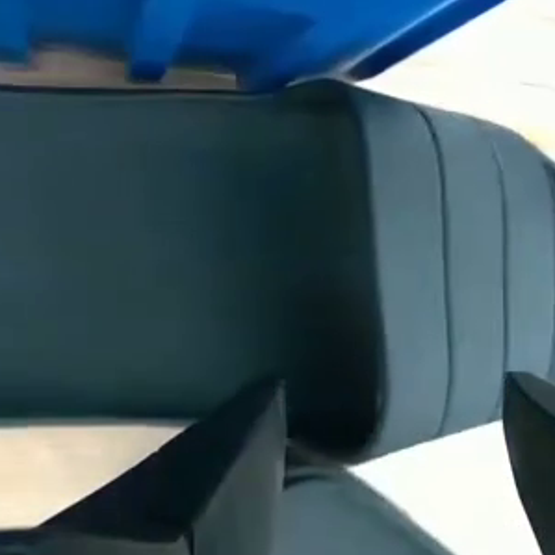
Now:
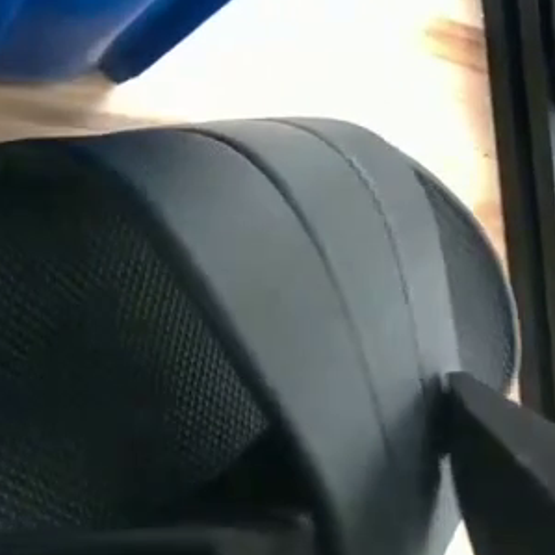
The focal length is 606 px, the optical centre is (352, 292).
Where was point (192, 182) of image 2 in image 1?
[408, 146]
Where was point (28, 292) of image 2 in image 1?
[320, 198]
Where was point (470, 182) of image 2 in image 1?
out of view
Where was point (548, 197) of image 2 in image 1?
out of view
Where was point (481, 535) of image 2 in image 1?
on the gripper
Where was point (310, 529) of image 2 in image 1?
on the gripper
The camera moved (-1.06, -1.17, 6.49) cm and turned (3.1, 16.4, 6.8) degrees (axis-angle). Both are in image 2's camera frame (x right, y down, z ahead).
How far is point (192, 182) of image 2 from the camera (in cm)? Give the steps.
In image 1: (408, 146)
Lens distortion: small
Corrected for the turn = (408, 146) rotated by (-3.1, -16.4, -6.8) degrees = (218, 183)
Disparity in x = 218 - 192 = 26 px
Pixels from centre = 218 - 352 = -134 px
Depth = (focal length * move right - pixels from centre * move ahead) / disparity = (606 * (-1.06) - (-134) * 6.49) / 26 = (-642.36 - (-869.66)) / 26 = 227.3 / 26 = 8.7 cm
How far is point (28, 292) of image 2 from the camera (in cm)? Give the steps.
In image 1: (320, 198)
Lens distortion: small
Corrected for the turn = (320, 198) rotated by (-3.1, -16.4, -6.8) degrees = (130, 242)
Disparity in x = 130 - 28 = 102 px
Pixels from centre = 130 - 352 = -222 px
Depth = (focal length * move right - pixels from centre * move ahead) / disparity = (606 * (-1.06) - (-222) * 6.49) / 102 = (-642.36 - (-1440.78)) / 102 = 798.42 / 102 = 7.8 cm
